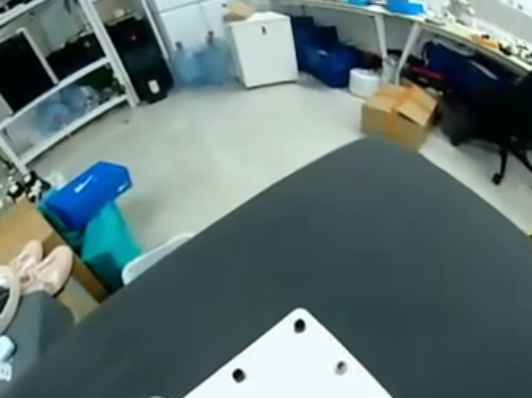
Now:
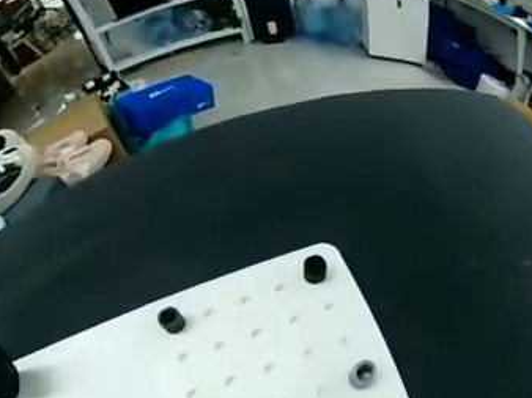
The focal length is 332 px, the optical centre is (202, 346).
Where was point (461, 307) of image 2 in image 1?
[377, 313]
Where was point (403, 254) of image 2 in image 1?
[337, 297]
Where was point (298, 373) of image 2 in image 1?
[309, 377]
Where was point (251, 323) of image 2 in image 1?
[276, 361]
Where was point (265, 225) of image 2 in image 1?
[259, 306]
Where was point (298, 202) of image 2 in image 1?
[271, 285]
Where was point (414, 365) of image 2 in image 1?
[361, 352]
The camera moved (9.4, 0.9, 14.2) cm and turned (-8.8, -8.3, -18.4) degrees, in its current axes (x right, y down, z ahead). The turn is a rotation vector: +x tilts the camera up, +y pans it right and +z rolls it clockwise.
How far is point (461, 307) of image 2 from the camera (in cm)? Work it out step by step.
In image 1: (377, 313)
Lens distortion: too large to triangulate
Estimated depth ≈ 14.6 cm
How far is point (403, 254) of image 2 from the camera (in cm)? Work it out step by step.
In image 1: (337, 297)
Lens distortion: too large to triangulate
Estimated depth ≈ 16.7 cm
